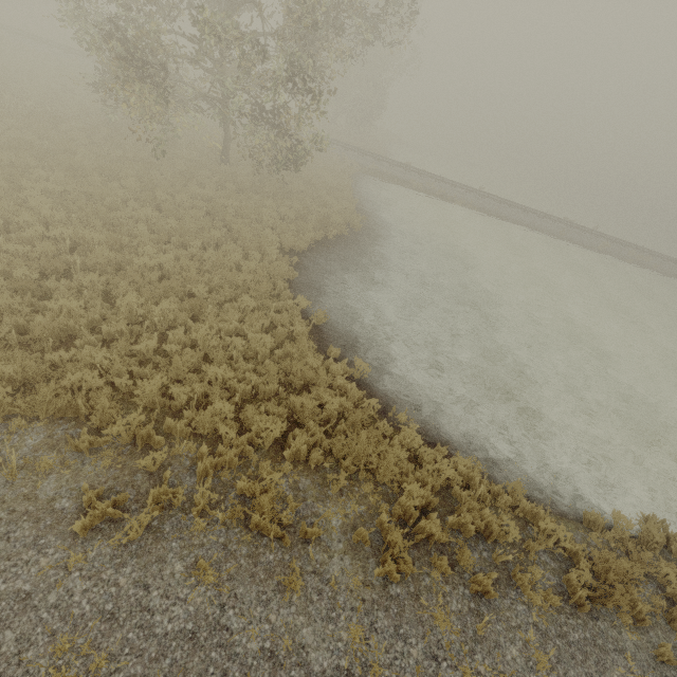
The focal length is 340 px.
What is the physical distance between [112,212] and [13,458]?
8.38m

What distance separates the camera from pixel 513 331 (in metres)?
13.9

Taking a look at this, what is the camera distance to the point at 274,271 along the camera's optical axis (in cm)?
1109

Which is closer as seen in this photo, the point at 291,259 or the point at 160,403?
the point at 160,403

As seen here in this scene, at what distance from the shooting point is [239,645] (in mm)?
4203

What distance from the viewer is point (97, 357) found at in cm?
679

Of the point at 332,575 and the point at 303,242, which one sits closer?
the point at 332,575

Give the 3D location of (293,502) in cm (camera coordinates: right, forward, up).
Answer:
(-73, 547, -266)

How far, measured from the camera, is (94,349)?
22.0ft

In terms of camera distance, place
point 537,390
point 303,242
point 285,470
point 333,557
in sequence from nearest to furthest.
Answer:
point 333,557 → point 285,470 → point 537,390 → point 303,242

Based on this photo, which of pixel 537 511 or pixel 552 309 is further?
pixel 552 309

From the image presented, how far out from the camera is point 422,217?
22875 mm

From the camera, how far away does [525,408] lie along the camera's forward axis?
10.2 metres

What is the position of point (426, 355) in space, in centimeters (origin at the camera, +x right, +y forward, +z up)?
(279, 1070, -55)

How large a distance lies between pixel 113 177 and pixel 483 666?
17.5m

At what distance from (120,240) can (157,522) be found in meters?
8.07

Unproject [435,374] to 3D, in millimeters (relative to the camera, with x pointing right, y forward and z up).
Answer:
(2877, 10062, -1085)

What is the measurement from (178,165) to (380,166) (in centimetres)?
1811

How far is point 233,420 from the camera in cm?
639

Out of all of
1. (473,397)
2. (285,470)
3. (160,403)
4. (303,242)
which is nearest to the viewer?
(285,470)
